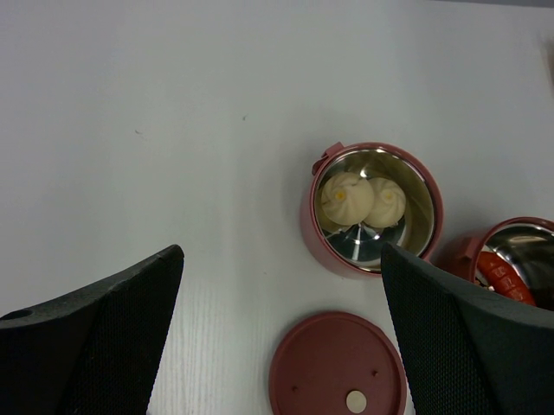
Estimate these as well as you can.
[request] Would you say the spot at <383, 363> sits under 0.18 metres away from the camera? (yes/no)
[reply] no
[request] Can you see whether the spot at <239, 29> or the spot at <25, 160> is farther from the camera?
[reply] the spot at <239, 29>
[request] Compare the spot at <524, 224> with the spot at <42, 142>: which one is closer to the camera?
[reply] the spot at <524, 224>
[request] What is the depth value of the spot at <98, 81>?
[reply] 0.417 metres
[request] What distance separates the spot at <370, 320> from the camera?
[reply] 0.382 metres
